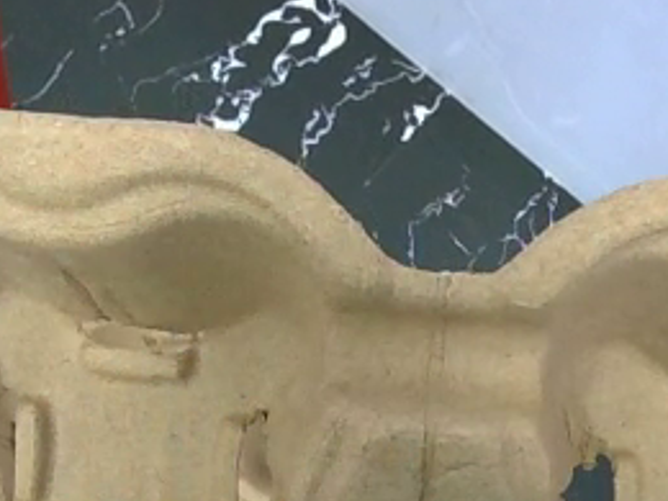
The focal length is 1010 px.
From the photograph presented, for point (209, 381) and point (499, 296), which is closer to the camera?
point (499, 296)

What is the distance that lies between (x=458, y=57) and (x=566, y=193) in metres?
0.099

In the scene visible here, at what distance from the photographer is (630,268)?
0.137 m

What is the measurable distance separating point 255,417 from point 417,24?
43.7cm

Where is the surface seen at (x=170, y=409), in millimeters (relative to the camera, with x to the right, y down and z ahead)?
(-28, 28, 175)

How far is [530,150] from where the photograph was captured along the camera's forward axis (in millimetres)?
587

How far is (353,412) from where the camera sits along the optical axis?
135 millimetres

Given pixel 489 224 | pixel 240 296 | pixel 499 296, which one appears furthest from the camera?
pixel 489 224

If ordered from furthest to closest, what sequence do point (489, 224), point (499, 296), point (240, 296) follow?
point (489, 224)
point (240, 296)
point (499, 296)

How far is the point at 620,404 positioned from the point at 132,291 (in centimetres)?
8.0

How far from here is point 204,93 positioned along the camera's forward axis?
0.564 meters

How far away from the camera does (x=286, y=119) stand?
1.864 ft

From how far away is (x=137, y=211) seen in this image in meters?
0.142

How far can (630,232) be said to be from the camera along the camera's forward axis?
0.437 ft

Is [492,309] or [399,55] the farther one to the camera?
[399,55]

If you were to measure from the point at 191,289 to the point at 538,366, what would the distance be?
0.056 metres

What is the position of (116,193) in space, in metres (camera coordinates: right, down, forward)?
(-0.029, -0.007, 0.142)

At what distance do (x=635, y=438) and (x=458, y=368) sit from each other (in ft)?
0.148

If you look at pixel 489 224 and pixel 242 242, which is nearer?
pixel 242 242

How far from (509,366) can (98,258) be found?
61 millimetres

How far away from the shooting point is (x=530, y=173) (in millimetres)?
590

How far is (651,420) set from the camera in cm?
16.3

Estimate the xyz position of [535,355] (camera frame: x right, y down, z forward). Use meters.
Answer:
(0.028, 0.014, 0.137)
